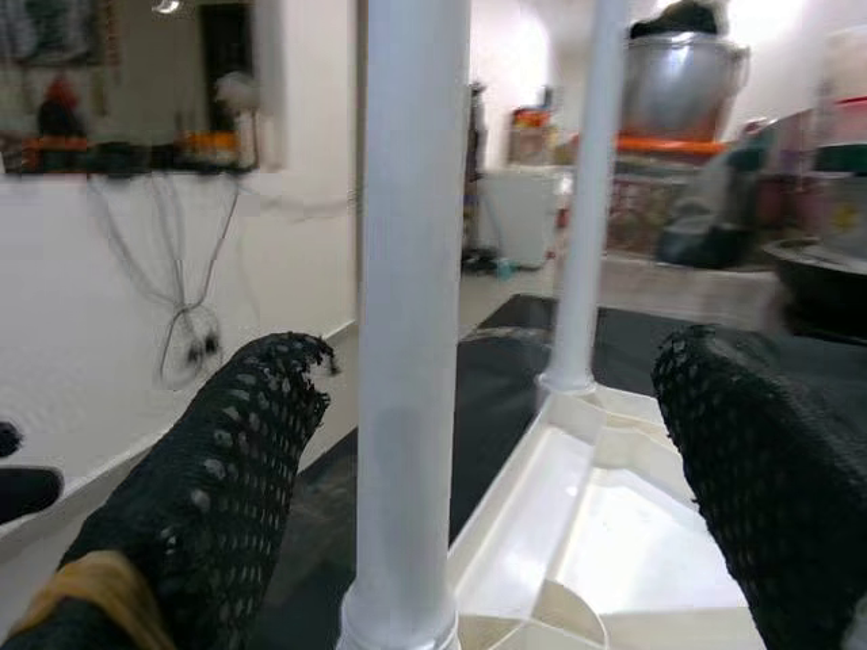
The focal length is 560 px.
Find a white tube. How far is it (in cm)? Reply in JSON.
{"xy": [398, 603], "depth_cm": 19.4}
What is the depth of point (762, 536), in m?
0.071
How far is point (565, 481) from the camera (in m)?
0.391
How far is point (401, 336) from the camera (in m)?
0.164
